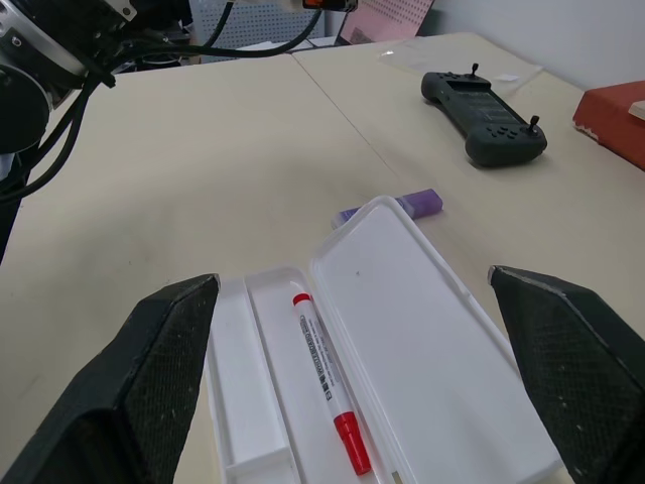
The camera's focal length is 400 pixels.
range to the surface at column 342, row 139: 51.2 cm
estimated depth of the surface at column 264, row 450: 23.9 cm
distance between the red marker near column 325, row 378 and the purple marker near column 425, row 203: 20.6 cm
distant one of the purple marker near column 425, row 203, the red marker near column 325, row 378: The purple marker
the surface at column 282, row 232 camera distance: 38.1 cm
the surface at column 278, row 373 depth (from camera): 27.3 cm
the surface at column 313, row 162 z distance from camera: 46.9 cm
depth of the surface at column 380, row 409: 24.5 cm
